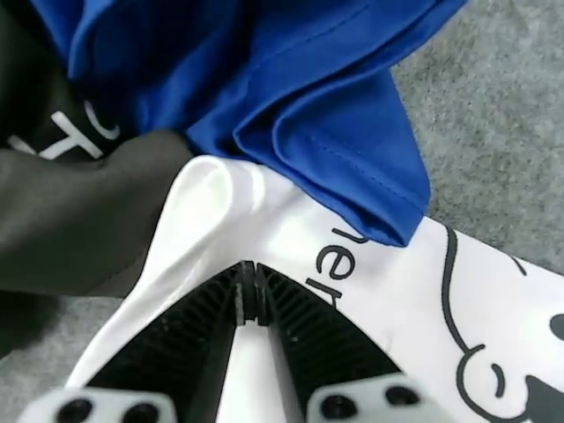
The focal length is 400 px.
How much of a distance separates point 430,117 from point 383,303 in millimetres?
66

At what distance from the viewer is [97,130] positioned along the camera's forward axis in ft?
0.358

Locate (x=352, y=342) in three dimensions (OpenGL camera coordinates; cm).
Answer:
(1.8, -3.0, -9.0)

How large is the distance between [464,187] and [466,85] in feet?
0.117

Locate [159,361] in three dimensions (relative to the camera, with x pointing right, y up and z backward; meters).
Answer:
(-0.023, -0.032, -0.083)

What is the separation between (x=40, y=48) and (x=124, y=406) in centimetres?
7.8

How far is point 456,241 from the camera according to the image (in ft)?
0.430

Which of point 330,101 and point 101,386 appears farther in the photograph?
point 330,101

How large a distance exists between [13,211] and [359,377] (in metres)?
0.088

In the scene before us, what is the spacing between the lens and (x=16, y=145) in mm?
103

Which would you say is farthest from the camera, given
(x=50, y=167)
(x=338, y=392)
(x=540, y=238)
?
(x=540, y=238)

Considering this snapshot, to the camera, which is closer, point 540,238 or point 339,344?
point 339,344

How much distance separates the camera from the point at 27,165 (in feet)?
0.329

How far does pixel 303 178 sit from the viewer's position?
11.9cm

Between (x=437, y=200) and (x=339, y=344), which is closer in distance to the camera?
(x=339, y=344)

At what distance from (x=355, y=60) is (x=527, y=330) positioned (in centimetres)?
10.2

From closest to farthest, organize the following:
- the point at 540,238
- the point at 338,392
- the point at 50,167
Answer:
1. the point at 338,392
2. the point at 50,167
3. the point at 540,238

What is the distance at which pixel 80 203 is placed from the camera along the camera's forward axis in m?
0.105

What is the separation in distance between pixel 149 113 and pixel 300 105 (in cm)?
4.5

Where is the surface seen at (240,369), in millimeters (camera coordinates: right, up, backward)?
(-9, -51, -126)

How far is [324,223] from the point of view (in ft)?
0.417

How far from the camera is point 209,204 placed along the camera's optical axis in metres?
0.116

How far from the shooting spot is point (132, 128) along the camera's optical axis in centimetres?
11.9
